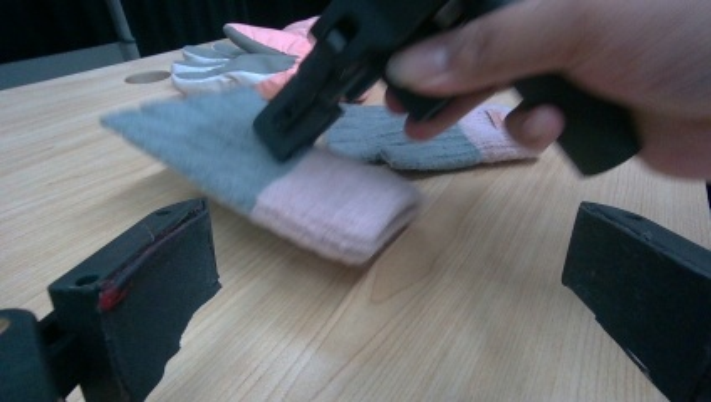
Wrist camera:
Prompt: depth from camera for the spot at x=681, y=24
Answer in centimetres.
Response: The depth is 9.1 centimetres.

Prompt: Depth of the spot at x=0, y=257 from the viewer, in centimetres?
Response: Maybe 18.4 centimetres.

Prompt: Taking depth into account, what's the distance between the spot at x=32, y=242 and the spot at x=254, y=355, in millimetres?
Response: Around 148 millimetres.

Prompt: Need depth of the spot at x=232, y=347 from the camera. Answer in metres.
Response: The camera is 0.143 metres from the spot at x=232, y=347.

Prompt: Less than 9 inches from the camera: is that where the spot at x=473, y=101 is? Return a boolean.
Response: True

